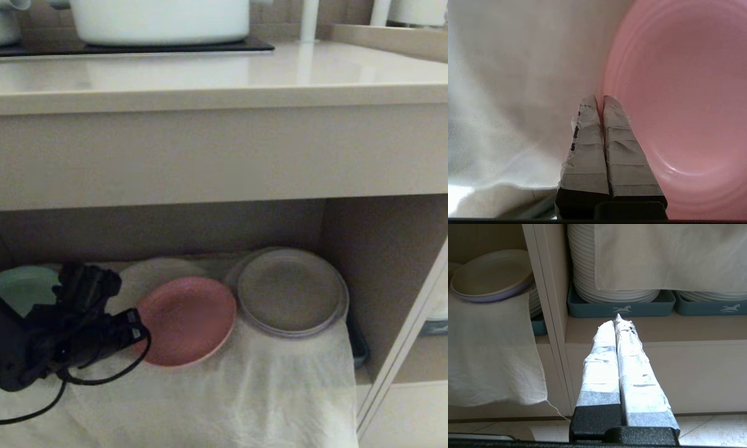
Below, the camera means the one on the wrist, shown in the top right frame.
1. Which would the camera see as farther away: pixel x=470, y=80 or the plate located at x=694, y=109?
The plate located at x=694, y=109.
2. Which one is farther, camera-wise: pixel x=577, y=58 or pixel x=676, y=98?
Pixel x=676, y=98.
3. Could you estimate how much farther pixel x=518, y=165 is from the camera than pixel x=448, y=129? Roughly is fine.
2 cm.
